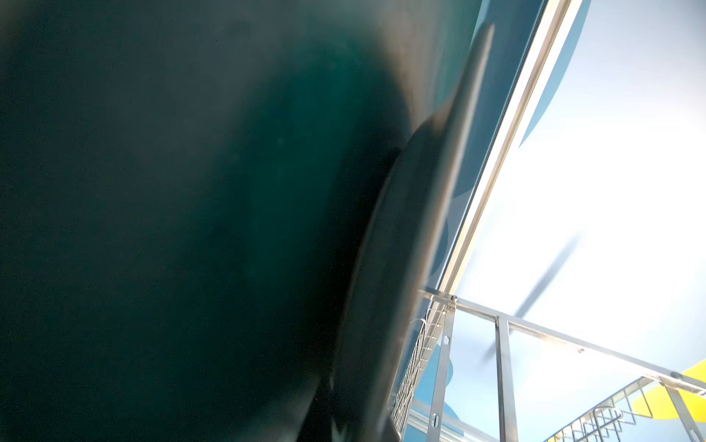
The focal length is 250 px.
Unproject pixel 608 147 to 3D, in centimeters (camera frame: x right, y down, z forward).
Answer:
(33.7, -11.9, 31.9)

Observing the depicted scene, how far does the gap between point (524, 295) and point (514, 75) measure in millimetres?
363

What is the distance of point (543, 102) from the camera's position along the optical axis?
1.058ft

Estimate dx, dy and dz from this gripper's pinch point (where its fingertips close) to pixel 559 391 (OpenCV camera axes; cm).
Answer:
(48.5, 25.6, 46.7)

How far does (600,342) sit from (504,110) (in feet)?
1.480

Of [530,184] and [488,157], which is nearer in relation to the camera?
[488,157]

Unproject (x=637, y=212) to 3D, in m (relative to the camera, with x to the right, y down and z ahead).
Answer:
(0.396, -0.044, 0.337)

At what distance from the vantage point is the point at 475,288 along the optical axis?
20.08 inches

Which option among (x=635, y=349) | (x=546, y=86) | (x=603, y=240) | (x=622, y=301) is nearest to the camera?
(x=546, y=86)

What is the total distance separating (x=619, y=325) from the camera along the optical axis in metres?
0.426

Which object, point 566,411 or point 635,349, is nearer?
point 635,349

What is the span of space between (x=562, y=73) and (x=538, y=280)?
30.3 centimetres

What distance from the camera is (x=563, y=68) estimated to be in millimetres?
298

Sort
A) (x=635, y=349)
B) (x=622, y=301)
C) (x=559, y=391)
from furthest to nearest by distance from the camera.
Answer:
(x=559, y=391) → (x=635, y=349) → (x=622, y=301)

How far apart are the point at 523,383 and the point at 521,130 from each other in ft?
1.865

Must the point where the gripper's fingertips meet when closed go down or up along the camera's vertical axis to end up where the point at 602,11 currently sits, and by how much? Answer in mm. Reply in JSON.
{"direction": "up", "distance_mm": 286}

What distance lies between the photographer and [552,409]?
0.600m

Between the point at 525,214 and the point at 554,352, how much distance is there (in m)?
0.309

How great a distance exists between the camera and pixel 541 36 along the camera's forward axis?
26.0 centimetres

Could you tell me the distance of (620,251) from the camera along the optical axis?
14.51 inches

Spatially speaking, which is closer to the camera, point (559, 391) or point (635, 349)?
point (635, 349)

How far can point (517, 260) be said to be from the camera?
1.451 feet

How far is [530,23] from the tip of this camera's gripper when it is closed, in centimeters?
36.4

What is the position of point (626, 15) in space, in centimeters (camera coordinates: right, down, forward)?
(29.3, -22.7, 26.3)

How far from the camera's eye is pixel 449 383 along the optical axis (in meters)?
0.720

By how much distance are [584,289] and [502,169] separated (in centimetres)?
26.4
